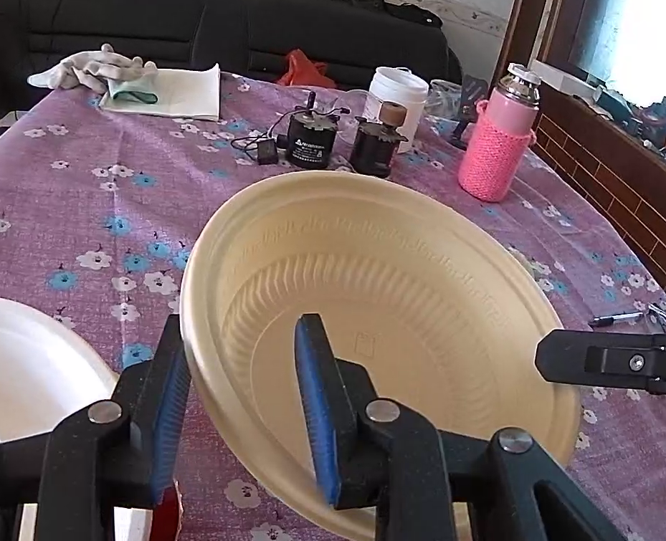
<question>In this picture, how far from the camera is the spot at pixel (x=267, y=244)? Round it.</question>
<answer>roughly 6in</answer>
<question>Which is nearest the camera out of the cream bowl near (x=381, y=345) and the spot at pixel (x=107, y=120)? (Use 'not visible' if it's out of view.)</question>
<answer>the cream bowl near (x=381, y=345)</answer>
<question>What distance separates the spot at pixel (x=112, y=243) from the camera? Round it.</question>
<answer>roughly 13in</answer>
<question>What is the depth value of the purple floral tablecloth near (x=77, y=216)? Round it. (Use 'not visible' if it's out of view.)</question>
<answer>roughly 13in</answer>
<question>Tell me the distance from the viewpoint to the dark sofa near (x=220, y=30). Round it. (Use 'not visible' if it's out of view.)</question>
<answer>roughly 52in</answer>
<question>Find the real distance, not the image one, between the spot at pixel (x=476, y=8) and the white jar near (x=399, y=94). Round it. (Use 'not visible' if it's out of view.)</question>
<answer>roughly 63in</answer>
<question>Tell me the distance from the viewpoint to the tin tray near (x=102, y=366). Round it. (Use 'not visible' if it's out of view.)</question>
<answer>not visible</answer>
